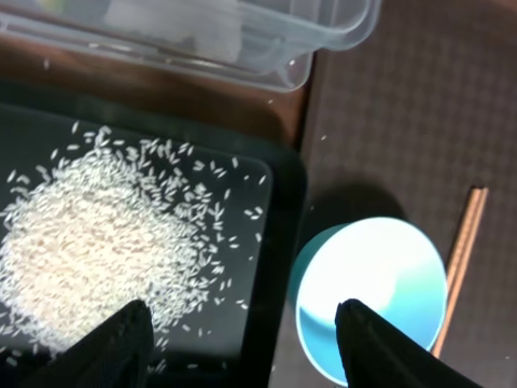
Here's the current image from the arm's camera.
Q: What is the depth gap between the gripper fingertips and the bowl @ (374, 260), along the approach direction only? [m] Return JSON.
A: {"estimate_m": 0.159}
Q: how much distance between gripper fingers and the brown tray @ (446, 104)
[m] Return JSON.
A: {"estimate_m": 0.301}
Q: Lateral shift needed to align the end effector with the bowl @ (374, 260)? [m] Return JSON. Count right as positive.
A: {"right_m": 0.107}
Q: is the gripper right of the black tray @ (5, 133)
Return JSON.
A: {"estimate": true}
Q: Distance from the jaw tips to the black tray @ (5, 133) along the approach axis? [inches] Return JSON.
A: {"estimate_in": 5.6}
